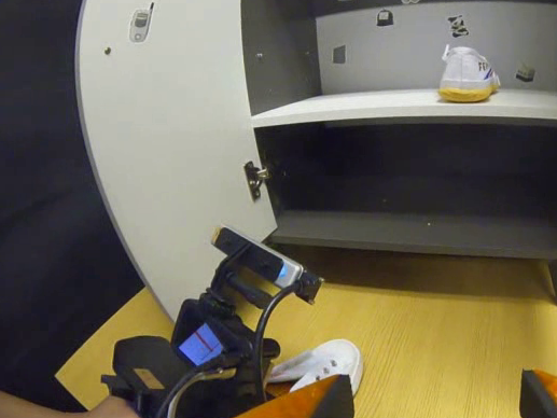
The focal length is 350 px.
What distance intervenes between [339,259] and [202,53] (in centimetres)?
48.6

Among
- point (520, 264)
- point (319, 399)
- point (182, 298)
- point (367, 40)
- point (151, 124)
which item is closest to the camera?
point (319, 399)

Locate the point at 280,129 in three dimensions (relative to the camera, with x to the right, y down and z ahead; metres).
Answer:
(-0.003, -0.151, 0.584)

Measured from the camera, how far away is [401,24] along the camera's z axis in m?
0.557

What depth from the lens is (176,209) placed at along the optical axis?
1.353ft

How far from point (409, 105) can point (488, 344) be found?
376mm

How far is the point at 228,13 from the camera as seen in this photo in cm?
42.3

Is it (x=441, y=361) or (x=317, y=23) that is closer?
(x=441, y=361)

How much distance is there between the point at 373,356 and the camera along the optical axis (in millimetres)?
417

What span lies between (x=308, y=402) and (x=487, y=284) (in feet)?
1.592

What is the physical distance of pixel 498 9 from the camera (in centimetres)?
43.7

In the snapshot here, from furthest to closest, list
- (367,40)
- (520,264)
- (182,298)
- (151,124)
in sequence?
(367,40) → (520,264) → (182,298) → (151,124)

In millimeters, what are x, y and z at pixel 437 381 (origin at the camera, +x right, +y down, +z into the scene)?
(175, 245, 341)

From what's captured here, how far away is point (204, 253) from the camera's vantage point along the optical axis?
45.1cm

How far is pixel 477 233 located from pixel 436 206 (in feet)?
0.376

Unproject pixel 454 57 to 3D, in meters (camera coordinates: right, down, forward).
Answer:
(0.182, -0.205, 0.325)

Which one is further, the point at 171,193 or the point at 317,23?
the point at 317,23

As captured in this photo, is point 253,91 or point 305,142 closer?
point 253,91

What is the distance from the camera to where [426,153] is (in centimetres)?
66.1

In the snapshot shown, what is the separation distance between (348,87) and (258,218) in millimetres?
374

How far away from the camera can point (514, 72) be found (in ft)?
1.564

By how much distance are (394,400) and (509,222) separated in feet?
1.094

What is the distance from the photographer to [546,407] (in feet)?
0.238
